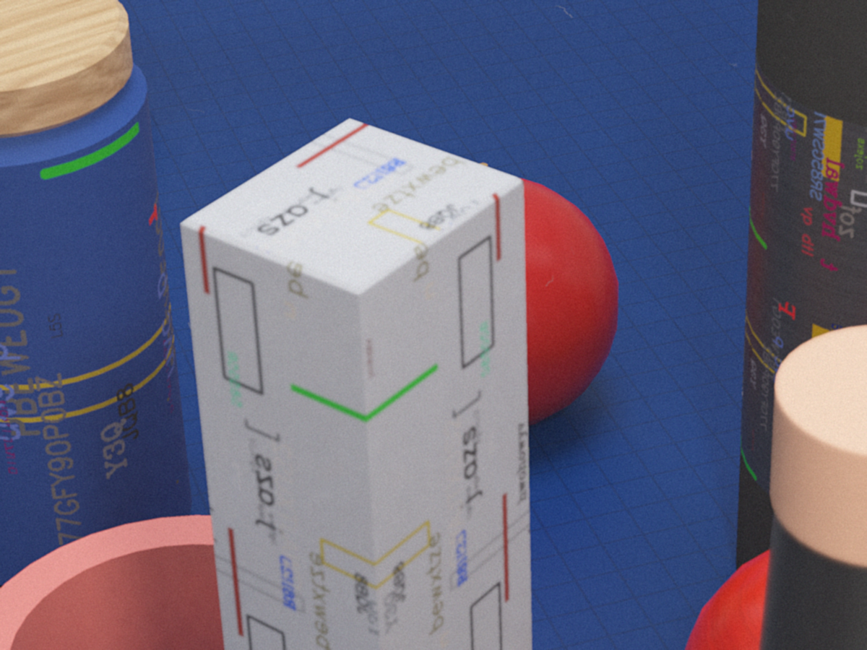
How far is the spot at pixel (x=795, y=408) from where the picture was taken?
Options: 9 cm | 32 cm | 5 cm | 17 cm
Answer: 32 cm
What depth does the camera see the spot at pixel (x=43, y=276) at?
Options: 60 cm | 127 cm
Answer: 60 cm
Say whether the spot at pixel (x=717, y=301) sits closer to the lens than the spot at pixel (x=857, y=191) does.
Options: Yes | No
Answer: No
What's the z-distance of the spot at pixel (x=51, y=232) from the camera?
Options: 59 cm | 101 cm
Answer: 59 cm
